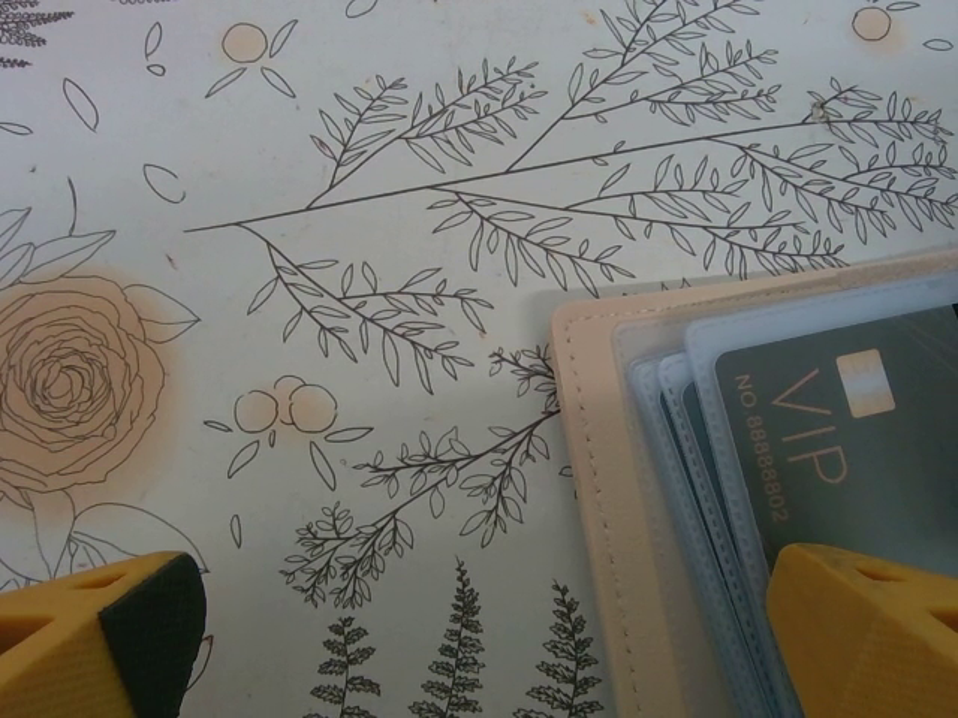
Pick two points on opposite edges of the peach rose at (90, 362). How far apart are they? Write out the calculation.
Actual size ≈ 4.0 cm
Edge pixels: (90, 275), (90, 483)
Apparent size = 483 - 275 = 208 px
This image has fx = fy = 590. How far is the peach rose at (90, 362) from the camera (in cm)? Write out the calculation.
Depth = focal length * actual size / apparent size = 590 * 4.0 / 208 = 11.3 cm
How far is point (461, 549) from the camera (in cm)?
10.8
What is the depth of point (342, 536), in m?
0.107
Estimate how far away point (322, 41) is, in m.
0.122
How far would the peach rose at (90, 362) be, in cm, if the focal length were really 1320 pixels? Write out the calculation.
Depth = focal length * actual size / apparent size = 1320 * 4.0 / 208 = 25.4 cm
